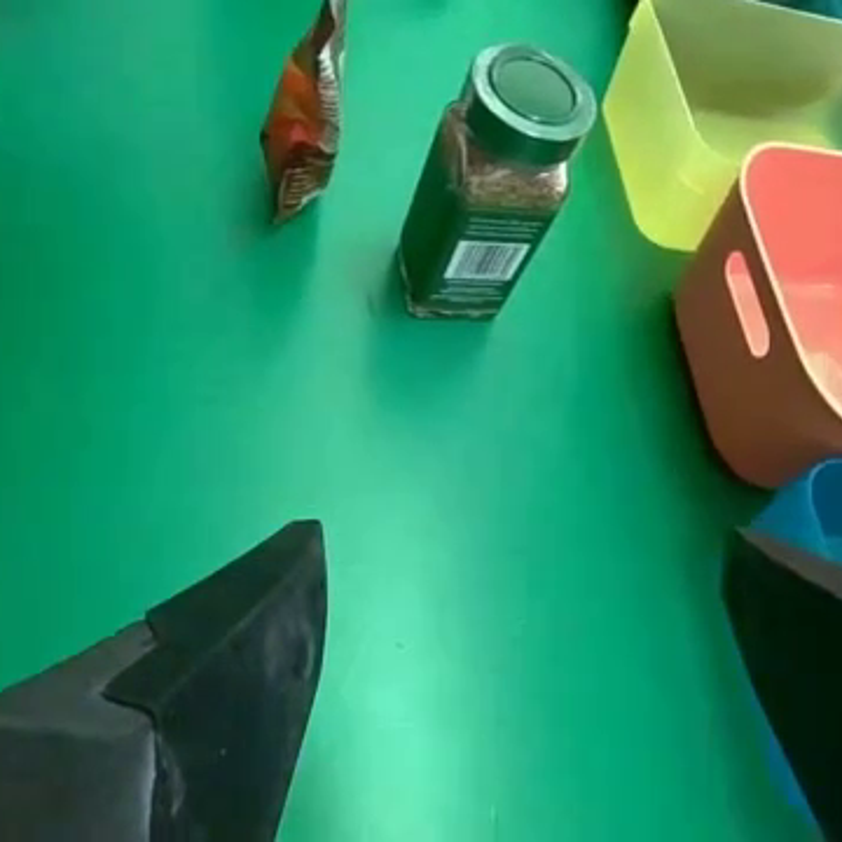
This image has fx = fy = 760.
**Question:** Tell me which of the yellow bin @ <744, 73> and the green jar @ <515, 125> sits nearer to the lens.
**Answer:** It's the green jar.

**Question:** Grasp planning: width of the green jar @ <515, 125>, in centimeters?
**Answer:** Roughly 5.1 cm.

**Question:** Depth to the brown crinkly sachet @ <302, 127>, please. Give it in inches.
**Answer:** About 11.4 in.

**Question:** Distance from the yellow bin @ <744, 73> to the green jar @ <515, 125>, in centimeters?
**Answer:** It's about 27.0 cm.

